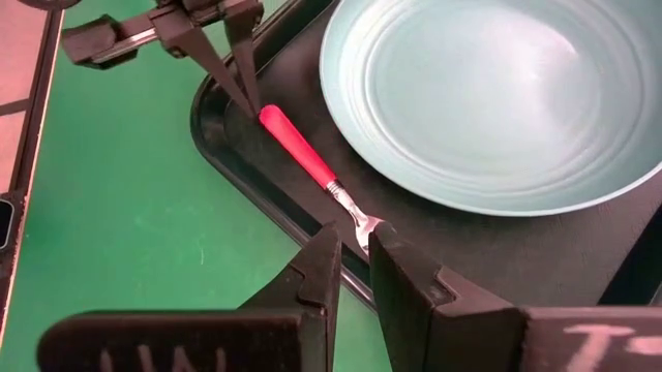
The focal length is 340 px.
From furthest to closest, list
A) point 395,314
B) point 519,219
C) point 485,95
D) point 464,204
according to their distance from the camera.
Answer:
point 485,95 > point 519,219 > point 464,204 > point 395,314

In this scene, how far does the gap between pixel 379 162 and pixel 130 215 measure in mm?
218

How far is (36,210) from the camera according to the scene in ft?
1.009

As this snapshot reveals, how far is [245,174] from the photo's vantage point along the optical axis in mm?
277

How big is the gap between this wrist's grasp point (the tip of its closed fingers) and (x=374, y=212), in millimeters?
152

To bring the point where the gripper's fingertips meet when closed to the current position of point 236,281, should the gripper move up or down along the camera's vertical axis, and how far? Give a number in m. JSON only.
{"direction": "down", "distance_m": 0.056}

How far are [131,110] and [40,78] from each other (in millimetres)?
141

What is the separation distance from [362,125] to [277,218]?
0.332 feet

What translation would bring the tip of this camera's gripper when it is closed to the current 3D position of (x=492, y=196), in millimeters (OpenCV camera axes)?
(101, -10, 120)

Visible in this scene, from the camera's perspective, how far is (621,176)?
0.703ft

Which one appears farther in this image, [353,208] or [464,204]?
[353,208]

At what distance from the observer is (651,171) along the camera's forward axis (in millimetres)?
206

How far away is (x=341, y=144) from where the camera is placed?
0.285m

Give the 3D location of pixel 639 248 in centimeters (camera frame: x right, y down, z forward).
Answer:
(20.6, 4.3, 22.1)

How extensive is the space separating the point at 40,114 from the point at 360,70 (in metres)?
0.340

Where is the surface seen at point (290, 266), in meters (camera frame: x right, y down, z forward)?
(-0.009, 0.018, 0.074)

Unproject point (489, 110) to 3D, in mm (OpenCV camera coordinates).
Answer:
(132, -61, 277)

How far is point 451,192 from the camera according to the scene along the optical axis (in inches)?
8.98

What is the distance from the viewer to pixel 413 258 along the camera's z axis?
0.078 meters

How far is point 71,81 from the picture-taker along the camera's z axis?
36.8cm

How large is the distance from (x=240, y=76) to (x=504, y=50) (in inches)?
9.06

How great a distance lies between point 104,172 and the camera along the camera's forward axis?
0.313 m

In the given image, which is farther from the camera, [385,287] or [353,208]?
[353,208]

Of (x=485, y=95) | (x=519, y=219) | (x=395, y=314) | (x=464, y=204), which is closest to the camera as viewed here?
(x=395, y=314)

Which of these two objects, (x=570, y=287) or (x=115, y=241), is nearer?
(x=570, y=287)

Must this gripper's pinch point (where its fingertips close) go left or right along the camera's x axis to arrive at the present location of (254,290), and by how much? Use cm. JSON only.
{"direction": "left", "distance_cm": 6.6}

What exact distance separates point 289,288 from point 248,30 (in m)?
0.235
